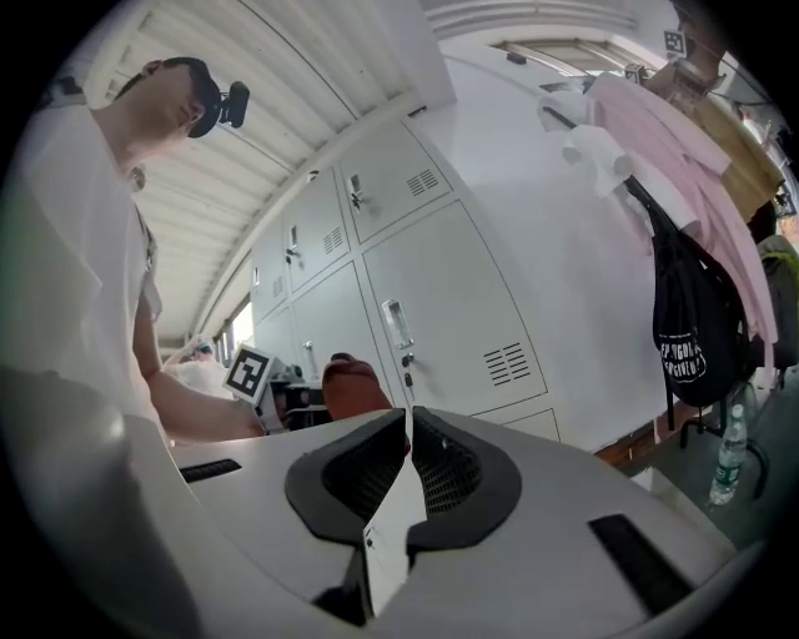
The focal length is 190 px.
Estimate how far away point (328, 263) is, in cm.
49.8
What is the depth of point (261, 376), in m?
0.182
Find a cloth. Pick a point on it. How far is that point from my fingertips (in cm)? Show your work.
Where the fingertips would meet: pixel (391, 406), depth ~ 10.7 cm
Cloth: pixel (352, 386), depth ~ 20.3 cm
Forward = object depth - fingertip depth = 20.3 - 10.7 = 9.6 cm
Right of the fingertips ~ -5.0 cm
Down from the fingertips ~ 2.5 cm
Distance = sqrt(forward**2 + right**2 + down**2) = sqrt(9.6**2 + (-5.0)**2 + 2.5**2) = 11.1 cm
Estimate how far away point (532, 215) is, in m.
0.641
